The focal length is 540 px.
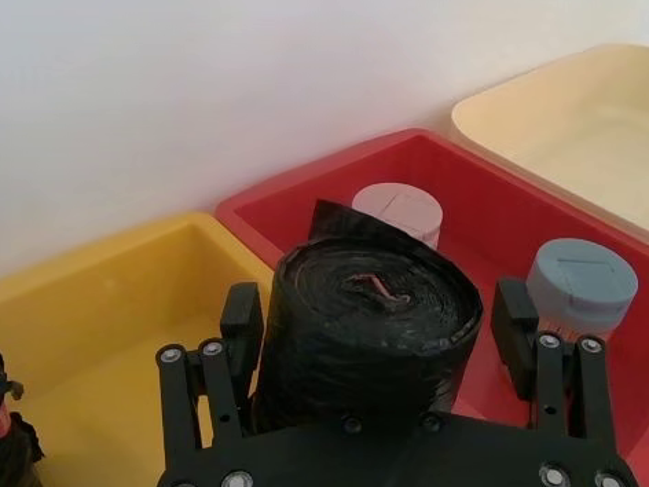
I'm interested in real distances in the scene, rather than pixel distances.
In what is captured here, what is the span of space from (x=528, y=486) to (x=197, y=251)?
233mm

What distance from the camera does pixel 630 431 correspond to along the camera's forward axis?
0.930 ft

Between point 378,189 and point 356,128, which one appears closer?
point 378,189

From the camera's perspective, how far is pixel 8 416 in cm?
16.8

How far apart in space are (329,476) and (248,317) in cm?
6.2

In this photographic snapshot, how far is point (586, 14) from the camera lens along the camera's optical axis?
1.727 feet

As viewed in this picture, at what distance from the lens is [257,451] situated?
0.385 feet

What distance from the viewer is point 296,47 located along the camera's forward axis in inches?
12.03

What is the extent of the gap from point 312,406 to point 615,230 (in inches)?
9.89

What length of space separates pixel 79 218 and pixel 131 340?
0.246ft

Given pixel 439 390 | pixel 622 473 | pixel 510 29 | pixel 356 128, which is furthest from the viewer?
pixel 510 29

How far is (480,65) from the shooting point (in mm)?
446

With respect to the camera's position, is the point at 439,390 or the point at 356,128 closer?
the point at 439,390

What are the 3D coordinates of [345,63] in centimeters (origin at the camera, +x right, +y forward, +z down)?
(1.4, 33.8, -11.2)

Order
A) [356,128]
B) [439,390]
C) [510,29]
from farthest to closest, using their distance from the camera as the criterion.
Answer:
[510,29] > [356,128] > [439,390]

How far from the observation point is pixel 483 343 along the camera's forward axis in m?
0.336

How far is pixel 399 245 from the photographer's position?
163mm

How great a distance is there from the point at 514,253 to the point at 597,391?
24.3 centimetres

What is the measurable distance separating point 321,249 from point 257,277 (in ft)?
0.369

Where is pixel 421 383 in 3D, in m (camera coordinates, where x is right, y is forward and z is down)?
(0.025, 0.136, 0.036)

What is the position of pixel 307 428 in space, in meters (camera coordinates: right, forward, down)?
(-0.004, 0.121, 0.041)

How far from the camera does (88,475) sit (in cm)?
24.1

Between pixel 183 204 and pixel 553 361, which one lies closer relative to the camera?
pixel 553 361
